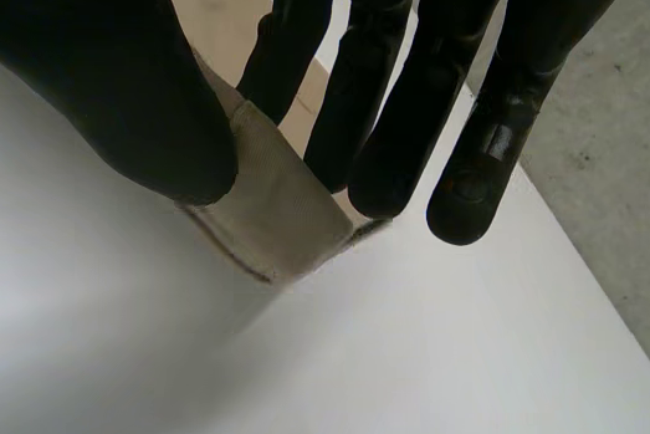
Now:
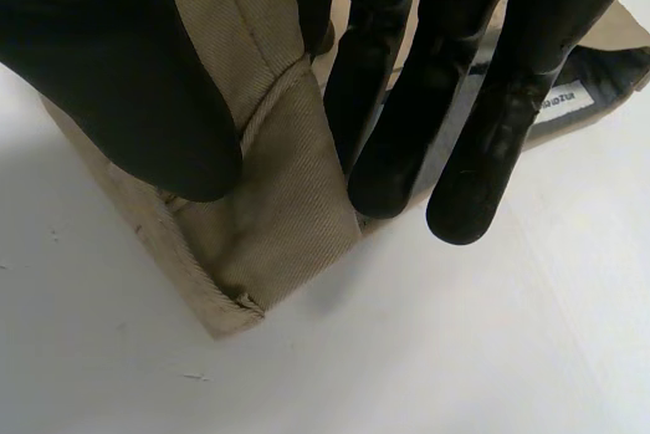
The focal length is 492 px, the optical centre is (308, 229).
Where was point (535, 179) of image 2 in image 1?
[345, 416]
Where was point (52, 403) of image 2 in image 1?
out of view
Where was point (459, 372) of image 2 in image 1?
out of view
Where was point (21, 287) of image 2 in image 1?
out of view
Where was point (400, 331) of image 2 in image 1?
out of view
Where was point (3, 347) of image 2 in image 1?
out of view
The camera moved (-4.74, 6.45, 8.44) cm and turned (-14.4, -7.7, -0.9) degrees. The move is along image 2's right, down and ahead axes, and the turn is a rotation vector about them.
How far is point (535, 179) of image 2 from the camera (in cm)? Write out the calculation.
Same point in image 1: (345, 416)
Lens distortion: small
Without the rotation = (345, 416) rotated by (14.4, 7.7, 0.9) degrees = (407, 287)
Parallax in x = 407 − 535 = -128 px
Pixels from centre = 407 − 308 = 99 px
Depth = (focal length × move right − pixels from centre × move ahead) / parallax = (492 × (-4.74) − 99 × 8.44) / (-128) = (-2332.08 − 835.56) / (-128) = -3167.64 / (-128) = 24.7 cm
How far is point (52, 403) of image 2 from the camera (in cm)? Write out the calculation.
Same point in image 1: out of view, so can't triangulate
Depth by eye ≈ 12.5 cm
